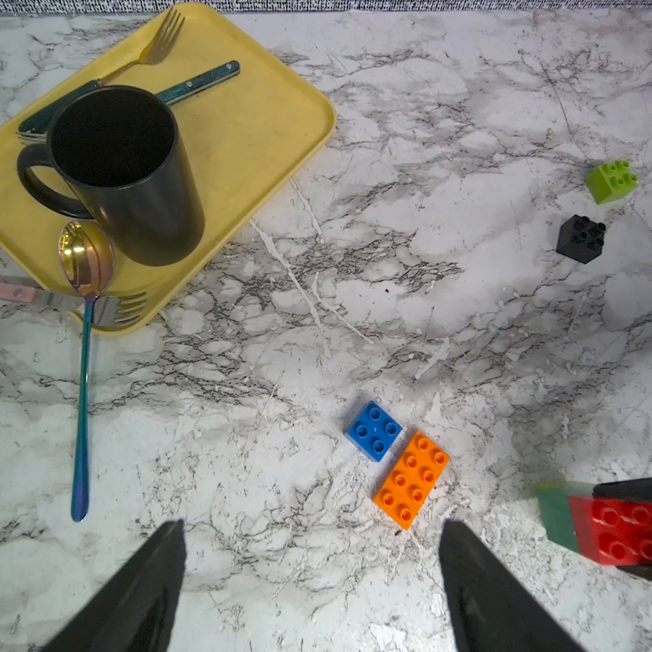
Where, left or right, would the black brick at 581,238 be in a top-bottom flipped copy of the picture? Right.
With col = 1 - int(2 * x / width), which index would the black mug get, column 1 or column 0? Column 1.
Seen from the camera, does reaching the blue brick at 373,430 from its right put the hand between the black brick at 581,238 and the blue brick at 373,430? Yes.
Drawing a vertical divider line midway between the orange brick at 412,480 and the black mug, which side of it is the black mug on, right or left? Left.
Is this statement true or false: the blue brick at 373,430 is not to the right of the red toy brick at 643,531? True.
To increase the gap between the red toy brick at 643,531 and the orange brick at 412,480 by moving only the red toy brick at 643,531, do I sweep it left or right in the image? Right.
